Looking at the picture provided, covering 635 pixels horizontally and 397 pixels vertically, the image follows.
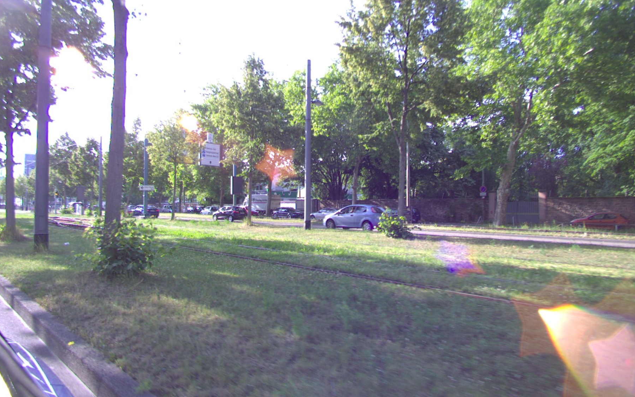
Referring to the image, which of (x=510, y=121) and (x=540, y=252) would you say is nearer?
(x=540, y=252)

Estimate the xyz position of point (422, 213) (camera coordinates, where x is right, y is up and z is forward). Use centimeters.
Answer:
(1191, -167, 3979)

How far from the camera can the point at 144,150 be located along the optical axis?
3218 centimetres

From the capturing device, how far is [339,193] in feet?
171

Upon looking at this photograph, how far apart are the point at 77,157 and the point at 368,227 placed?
38.5m

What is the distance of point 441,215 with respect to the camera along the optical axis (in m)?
38.2

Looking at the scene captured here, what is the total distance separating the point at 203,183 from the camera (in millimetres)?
45283

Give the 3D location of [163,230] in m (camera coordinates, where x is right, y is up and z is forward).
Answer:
(-7.65, -1.55, 17.57)

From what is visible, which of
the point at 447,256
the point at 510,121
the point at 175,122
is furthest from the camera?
the point at 175,122

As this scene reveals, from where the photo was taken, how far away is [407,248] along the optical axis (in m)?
11.3

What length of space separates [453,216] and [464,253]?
29372 millimetres

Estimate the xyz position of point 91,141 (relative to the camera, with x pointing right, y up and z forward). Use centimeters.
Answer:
(-2577, 628, 4038)

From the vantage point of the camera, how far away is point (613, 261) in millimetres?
8898

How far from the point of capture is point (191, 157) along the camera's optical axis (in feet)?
95.2

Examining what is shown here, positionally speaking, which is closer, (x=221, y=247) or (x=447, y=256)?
(x=447, y=256)

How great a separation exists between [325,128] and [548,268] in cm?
2126

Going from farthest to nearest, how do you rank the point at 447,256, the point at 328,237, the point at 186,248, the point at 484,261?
the point at 328,237 > the point at 186,248 > the point at 447,256 > the point at 484,261

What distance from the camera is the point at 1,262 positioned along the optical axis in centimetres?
791

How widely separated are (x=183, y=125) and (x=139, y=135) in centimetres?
862

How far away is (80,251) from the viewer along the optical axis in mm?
10058

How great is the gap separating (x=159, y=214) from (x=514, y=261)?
35.7m

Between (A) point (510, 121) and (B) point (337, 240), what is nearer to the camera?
(B) point (337, 240)

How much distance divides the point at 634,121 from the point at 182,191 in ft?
160
